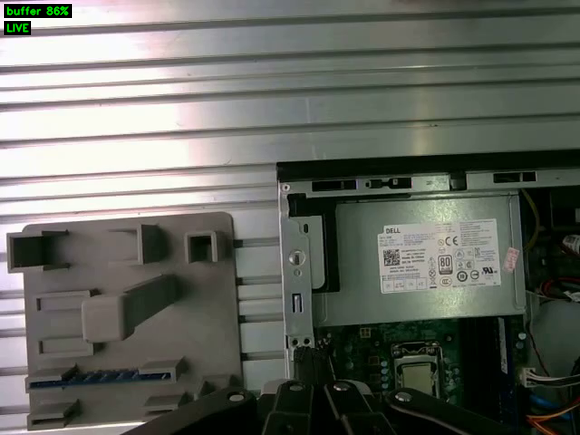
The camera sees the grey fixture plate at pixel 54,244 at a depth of 37.1 centimetres.
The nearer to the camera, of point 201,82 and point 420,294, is point 420,294.
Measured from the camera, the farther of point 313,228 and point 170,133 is point 170,133.
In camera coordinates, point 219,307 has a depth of 37.3 centimetres.
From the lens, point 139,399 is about 36.6 centimetres away.
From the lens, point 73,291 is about 35.8 centimetres away.
